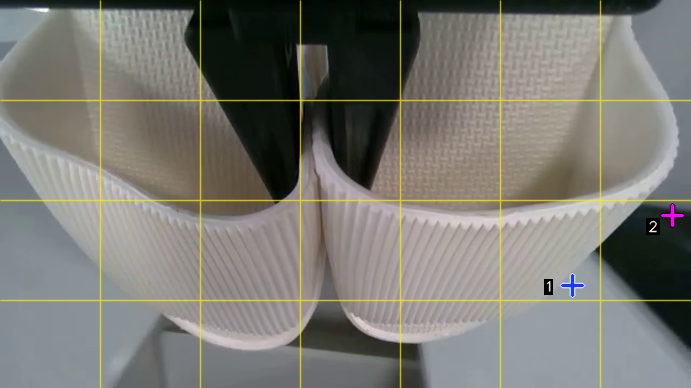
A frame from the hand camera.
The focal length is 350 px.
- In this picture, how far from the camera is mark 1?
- approx. 403 millimetres
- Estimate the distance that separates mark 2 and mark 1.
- approx. 374 millimetres
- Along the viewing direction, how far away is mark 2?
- approx. 608 millimetres
